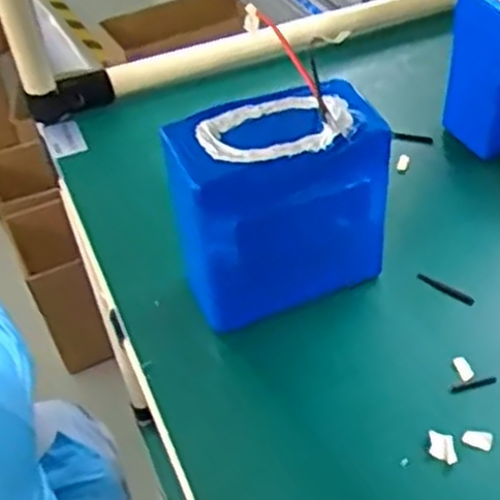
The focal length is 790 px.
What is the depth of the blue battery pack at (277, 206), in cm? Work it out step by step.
Edges: (168, 188), (392, 137)
Actual span ≈ 17.7 cm
Span in pixels = √((392 − 168)² + (188 − 137)²) = 230 px
Distance from the camera = focal length × actual span / span in pixels = 790 × 17.7 / 230 = 60.8 cm
